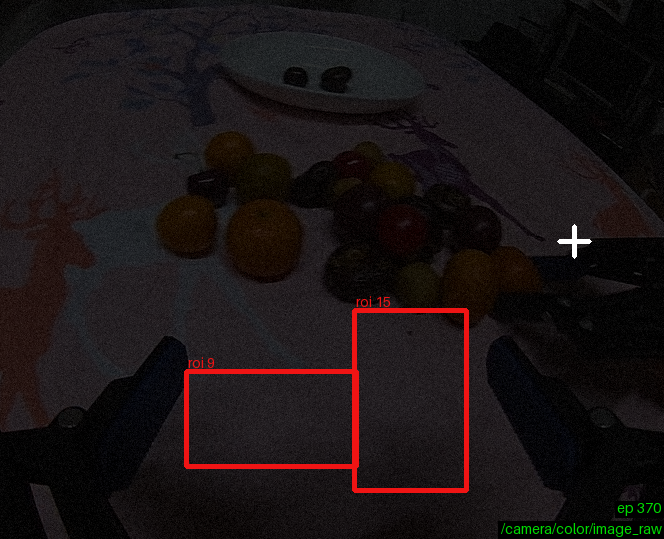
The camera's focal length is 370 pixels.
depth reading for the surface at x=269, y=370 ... 17.4 centimeters
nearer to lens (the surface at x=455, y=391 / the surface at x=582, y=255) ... the surface at x=455, y=391
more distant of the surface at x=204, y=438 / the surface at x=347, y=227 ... the surface at x=347, y=227
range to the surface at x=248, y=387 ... 16.6 centimeters
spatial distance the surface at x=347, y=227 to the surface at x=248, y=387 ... 11.1 centimeters
